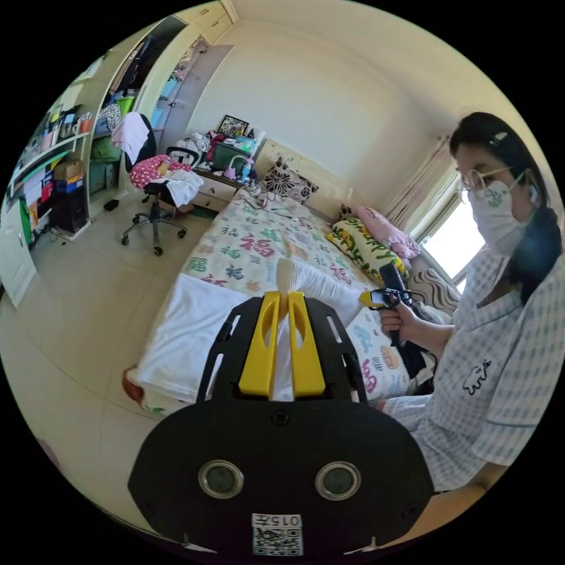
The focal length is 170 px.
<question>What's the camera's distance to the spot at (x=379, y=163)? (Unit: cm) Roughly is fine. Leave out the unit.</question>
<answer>184</answer>
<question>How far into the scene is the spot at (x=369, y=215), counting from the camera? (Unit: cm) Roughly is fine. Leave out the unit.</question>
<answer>178</answer>
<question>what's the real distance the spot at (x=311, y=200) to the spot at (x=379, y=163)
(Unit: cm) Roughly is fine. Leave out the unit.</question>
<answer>128</answer>
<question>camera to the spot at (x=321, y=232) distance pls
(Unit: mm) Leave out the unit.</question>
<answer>1789</answer>
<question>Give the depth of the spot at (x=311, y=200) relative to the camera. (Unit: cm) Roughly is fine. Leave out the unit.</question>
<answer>209</answer>
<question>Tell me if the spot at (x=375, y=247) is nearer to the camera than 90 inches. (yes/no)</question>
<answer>yes</answer>
